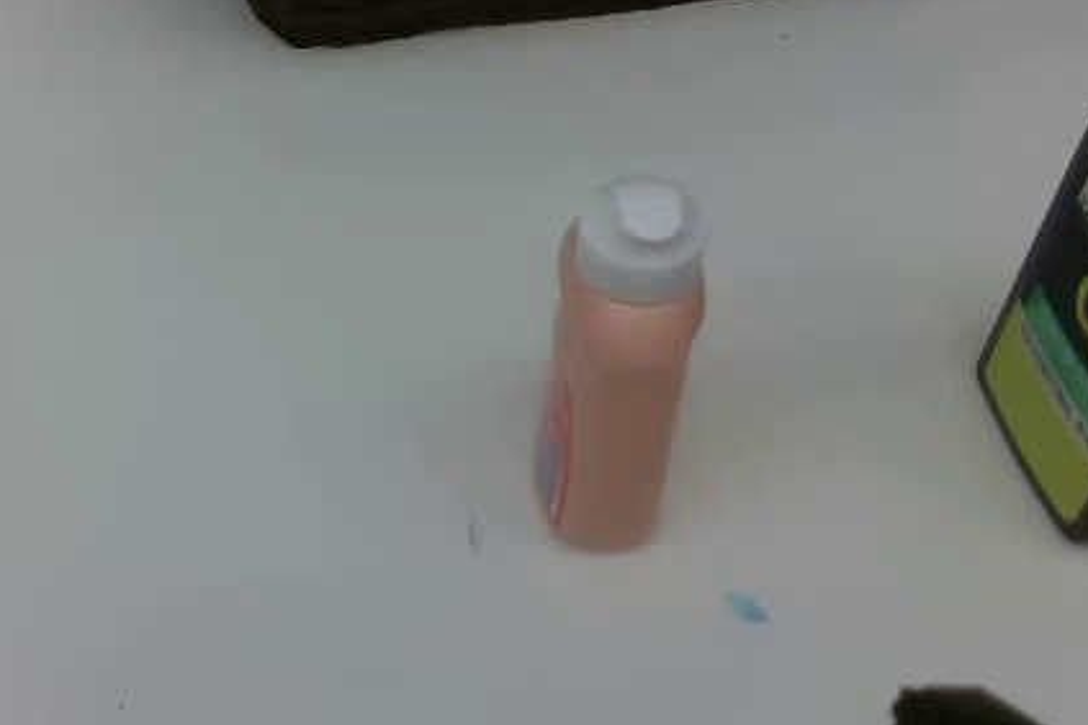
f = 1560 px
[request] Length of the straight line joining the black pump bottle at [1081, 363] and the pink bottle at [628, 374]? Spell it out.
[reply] five inches
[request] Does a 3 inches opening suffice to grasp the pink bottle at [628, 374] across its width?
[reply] yes
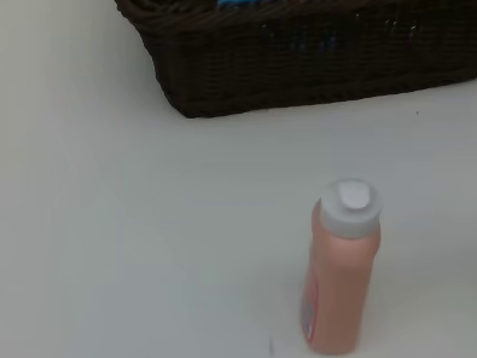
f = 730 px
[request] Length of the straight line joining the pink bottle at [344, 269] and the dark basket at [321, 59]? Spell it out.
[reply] eight inches
